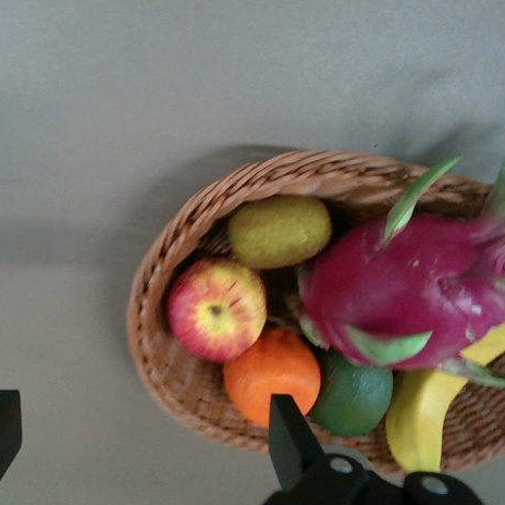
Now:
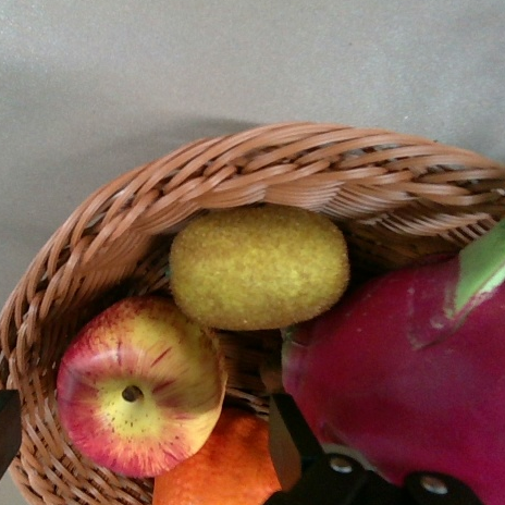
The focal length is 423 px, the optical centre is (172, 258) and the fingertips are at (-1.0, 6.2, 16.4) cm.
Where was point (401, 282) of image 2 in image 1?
[360, 230]
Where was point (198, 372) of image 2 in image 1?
[253, 293]
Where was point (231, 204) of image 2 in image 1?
[261, 197]
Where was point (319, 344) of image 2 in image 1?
[319, 269]
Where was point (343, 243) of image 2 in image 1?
[326, 211]
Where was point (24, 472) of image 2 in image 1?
[150, 371]
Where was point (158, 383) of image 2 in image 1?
[231, 301]
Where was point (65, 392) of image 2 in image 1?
[178, 314]
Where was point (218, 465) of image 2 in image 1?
[266, 353]
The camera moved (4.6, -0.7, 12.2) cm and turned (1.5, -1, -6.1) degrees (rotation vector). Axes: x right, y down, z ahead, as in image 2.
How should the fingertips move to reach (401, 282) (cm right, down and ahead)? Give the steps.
In image 1: (360, 230)
Lens distortion: small
Without the rotation = (360, 230) rotated by (-1.5, 1, 6.1) degrees = (370, 262)
Shift in x = 370 − 401 = -31 px
Pixels from centre = 370 − 172 = 198 px
Depth = (focal length × move right − pixels from centre × move ahead) / shift = (423 × 4.6 − 198 × 12.2) / (-31) = (1945.8 − 2415.6) / (-31) = -469.8 / (-31) = 15.2 cm
Right of the camera = (x − centre x) × depth / focal length = (401 − 172) × 15.2 / 423 = 8.2 cm
Down from the camera = (y − centre y) × depth / focal length = (282 − 258) × 15.2 / 423 = 0.9 cm
From the fingertips = (right, down, depth) − fingertips = (8.2, 0.9, 15.2) − (-1.0, 6.2, 16.4) = (9.2, -5.3, -1.2) cm
Between the fingers? no
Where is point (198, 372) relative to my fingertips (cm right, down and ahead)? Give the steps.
In image 1: (253, 293)
Lens distortion: small
Without the rotation = (253, 293) rotated by (-1.5, 1, 6.1) degrees = (256, 313)
Shift in y = 313 − 372 = -59 px
Pixels from centre = 313 − 258 = 55 px
Depth = (focal length × move down − pixels from centre × move ahead) / shift = (423 × (-0.7) − 55 × 12.2) / (-59) = (-296.1 − 671) / (-59) = -967.1 / (-59) = 16.4 cm
Right of the camera = (x − centre x) × depth / focal length = (198 − 172) × 16.4 / 423 = 1.0 cm
Down from the camera = (y − centre y) × depth / focal length = (372 − 258) × 16.4 / 423 = 4.4 cm
From the fingertips = (right, down, depth) − fingertips = (1.0, 4.4, 16.4) − (-1.0, 6.2, 16.4) = (2.0, -1.8, 0.0) cm
Between the fingers? maybe
